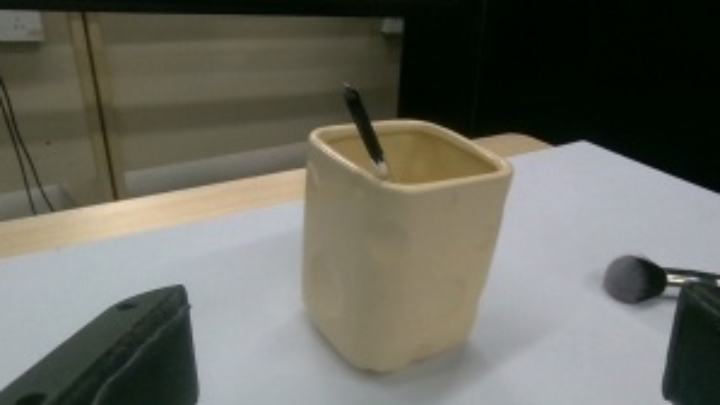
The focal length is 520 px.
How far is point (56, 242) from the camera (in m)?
0.382
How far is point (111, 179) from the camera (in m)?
1.385
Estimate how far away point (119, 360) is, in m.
0.070
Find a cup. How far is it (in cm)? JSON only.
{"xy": [398, 239], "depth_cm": 22.3}
